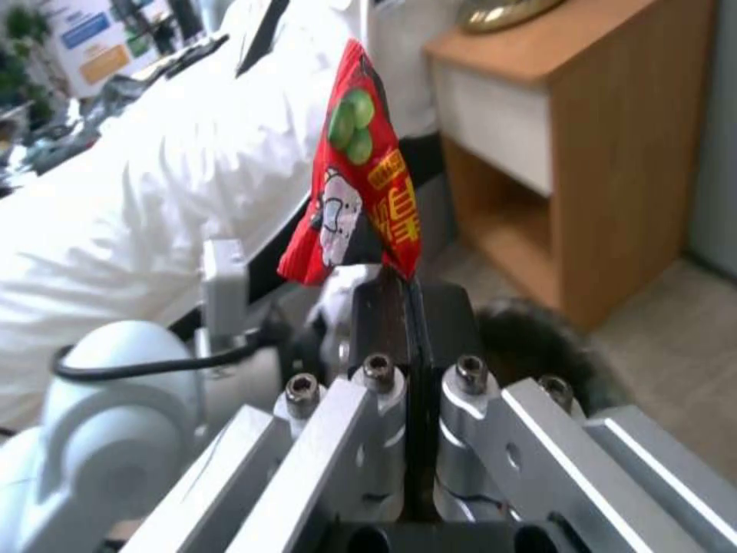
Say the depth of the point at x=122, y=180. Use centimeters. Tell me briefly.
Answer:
About 75.9 centimeters from the camera.
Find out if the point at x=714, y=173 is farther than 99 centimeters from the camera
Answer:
Nope
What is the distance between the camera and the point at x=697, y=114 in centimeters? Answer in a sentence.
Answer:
Its depth is about 66.1 centimeters.
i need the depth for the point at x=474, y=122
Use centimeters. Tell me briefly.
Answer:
75.9 centimeters.
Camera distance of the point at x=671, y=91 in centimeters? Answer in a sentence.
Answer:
The point at x=671, y=91 sits about 61.7 centimeters away.
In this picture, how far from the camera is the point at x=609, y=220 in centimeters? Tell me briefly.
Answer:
Roughly 68.1 centimeters from the viewpoint.
